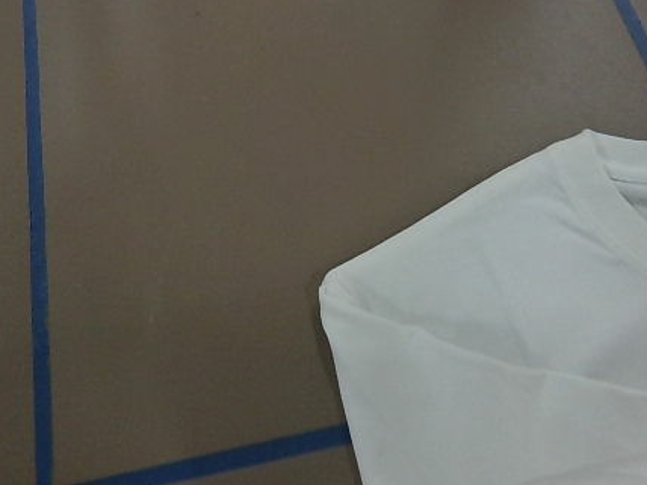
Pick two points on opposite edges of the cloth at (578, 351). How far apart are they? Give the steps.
Actual size: about 17.5 cm
Endpoints: (542, 151), (601, 474)
Apparent size = sqrt((601 - 542)^2 + (474 - 151)^2) = 328 px
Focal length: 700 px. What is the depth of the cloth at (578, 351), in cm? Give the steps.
Distance from the camera = focal length * actual size / apparent size = 700 * 17.5 / 328 = 37.3 cm
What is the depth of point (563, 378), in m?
0.367
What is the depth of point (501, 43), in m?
0.455
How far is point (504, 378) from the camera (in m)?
0.370
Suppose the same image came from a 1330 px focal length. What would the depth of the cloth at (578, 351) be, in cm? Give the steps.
Distance from the camera = focal length * actual size / apparent size = 1330 * 17.5 / 328 = 71.0 cm
